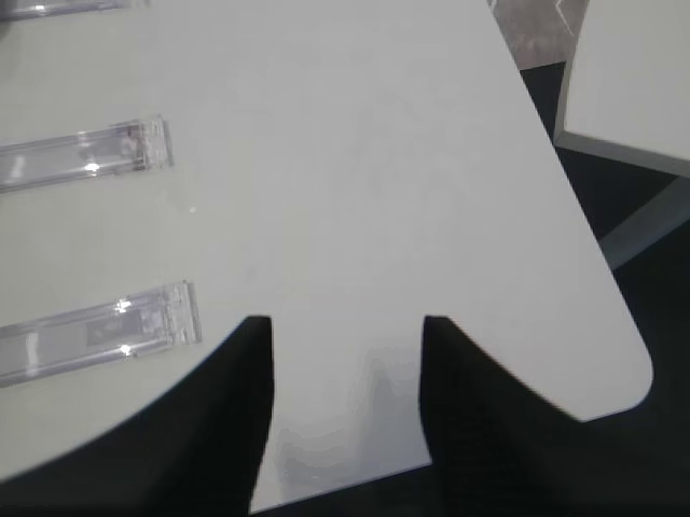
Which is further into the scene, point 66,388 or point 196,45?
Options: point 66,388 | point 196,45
point 196,45

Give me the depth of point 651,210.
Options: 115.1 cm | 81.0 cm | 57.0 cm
81.0 cm

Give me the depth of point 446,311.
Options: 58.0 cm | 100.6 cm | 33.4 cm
33.4 cm

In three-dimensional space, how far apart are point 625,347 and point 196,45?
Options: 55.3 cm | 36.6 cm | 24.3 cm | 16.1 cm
36.6 cm

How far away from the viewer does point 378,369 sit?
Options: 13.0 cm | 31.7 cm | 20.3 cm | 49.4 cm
31.7 cm

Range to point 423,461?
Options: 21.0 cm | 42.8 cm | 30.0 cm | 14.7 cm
30.0 cm

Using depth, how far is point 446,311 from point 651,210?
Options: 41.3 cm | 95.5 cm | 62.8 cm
62.8 cm

